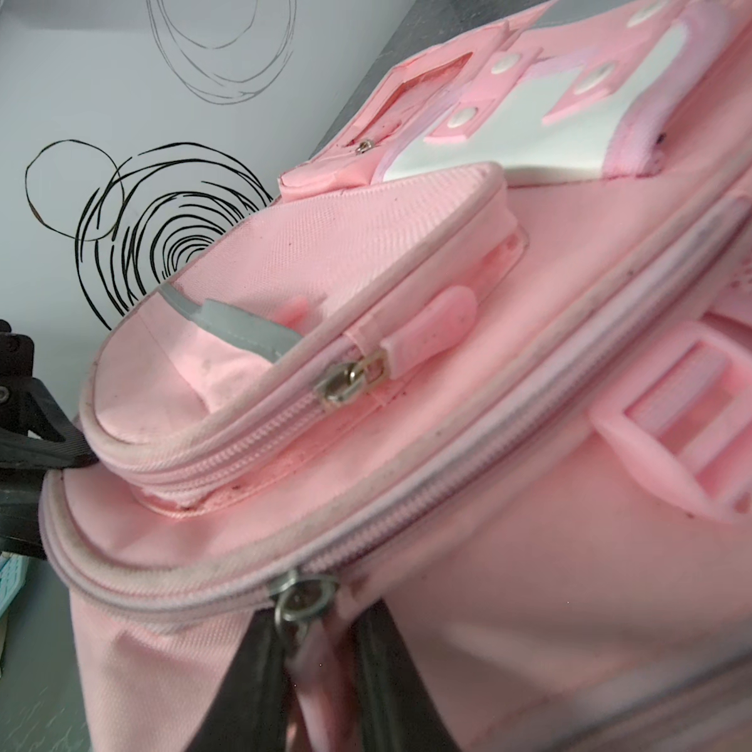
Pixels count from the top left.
Input: Could you tell me how far to the left or right the bag at x=509, y=432 is from the fingers? Tell me briefly.
Output: Should be 3.9 centimeters to the right.
Input: Vertical offset of the zip slider at x=304, y=593 w.r.t. gripper axis, end-effector frame. Tell me briefly.
Output: About 1.6 centimeters up.
Input: Estimate the vertical offset, in the gripper's frame, from the end-effector axis to the bag at x=509, y=432. Answer in a sentence.
Output: Jog 4.0 centimeters up.
